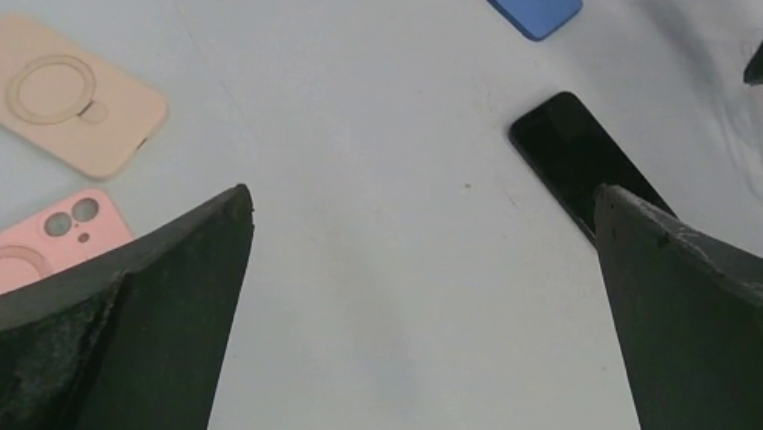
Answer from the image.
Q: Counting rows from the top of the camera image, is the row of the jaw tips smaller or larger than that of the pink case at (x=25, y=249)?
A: smaller
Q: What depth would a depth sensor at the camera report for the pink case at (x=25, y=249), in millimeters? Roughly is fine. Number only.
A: 370
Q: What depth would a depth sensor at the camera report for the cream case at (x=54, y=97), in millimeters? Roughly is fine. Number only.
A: 421
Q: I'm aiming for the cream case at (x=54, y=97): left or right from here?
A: left
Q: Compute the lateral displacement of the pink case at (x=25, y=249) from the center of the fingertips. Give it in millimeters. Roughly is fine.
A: left: 249
